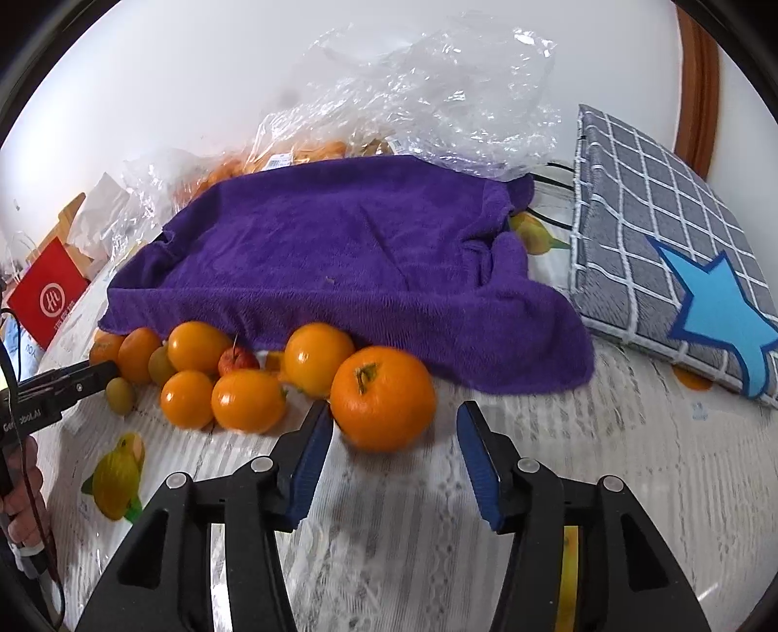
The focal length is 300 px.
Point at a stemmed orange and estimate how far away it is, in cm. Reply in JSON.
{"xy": [383, 396], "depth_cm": 10.4}
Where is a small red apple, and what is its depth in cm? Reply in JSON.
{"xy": [237, 361], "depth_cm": 13.9}
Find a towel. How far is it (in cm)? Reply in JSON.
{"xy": [340, 262], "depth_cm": 20.2}
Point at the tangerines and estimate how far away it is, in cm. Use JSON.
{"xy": [248, 398], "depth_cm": 11.7}
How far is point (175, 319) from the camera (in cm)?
16.1
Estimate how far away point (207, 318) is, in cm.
15.4
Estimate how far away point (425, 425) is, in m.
0.110
